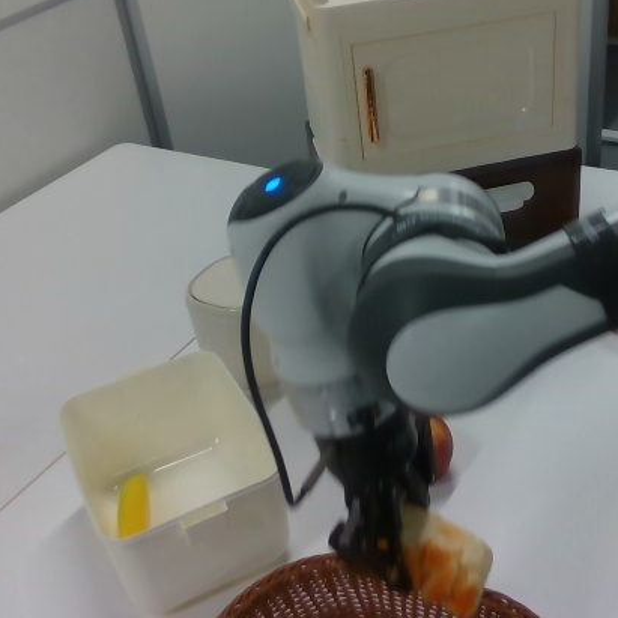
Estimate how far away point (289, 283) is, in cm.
57.2
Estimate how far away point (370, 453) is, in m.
0.651
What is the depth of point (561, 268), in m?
0.486
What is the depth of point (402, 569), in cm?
71.9
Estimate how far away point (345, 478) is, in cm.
66.9
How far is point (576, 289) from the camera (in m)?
0.490
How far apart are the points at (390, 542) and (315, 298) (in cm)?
23.2
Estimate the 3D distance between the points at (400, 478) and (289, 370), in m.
0.156
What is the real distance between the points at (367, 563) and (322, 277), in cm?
23.7
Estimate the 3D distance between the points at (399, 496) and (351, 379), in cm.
13.5
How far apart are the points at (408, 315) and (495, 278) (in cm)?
5.0
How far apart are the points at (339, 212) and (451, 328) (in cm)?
12.4
